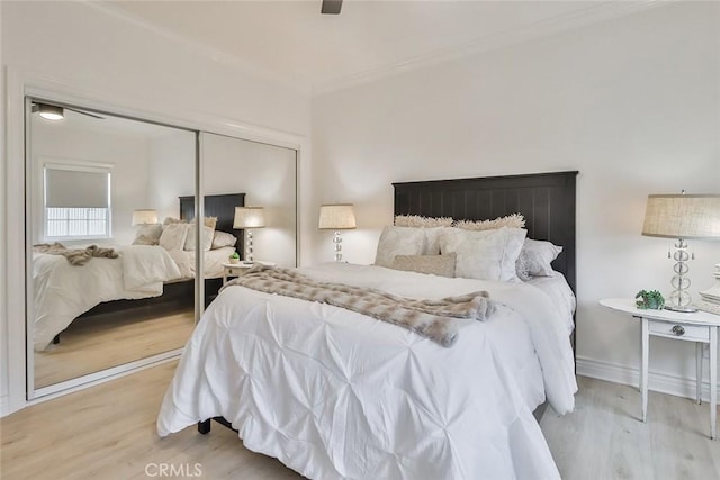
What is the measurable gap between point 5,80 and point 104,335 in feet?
5.86

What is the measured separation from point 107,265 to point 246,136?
1699mm

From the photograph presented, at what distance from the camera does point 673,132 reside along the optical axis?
8.18ft

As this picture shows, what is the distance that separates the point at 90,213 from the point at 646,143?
392cm

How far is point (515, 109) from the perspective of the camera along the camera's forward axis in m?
3.08

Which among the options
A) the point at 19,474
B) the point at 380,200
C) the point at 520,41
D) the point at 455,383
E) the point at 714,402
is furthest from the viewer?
the point at 380,200

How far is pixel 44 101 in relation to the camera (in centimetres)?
244

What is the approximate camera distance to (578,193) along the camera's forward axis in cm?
281

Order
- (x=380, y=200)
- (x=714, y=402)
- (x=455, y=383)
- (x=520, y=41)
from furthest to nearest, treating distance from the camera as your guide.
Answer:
(x=380, y=200)
(x=520, y=41)
(x=714, y=402)
(x=455, y=383)

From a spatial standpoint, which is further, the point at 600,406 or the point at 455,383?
the point at 600,406

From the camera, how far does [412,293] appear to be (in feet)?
6.15

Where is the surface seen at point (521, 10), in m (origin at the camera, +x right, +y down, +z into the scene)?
(1.17, -1.66, 2.73)

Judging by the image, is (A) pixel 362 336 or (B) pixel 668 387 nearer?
(A) pixel 362 336

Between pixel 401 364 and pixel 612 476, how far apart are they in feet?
4.05

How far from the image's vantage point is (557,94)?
2.89 meters

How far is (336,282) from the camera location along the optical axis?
2.13 metres

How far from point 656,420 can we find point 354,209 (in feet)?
9.74

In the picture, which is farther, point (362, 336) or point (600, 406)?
point (600, 406)

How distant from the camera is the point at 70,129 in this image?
2561mm

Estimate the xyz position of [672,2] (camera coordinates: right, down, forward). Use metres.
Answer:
(2.06, -1.57, 2.50)

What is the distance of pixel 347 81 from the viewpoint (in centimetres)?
407

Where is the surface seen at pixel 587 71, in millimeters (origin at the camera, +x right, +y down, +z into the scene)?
(1670, -1237, 2771)

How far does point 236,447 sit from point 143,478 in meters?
0.41
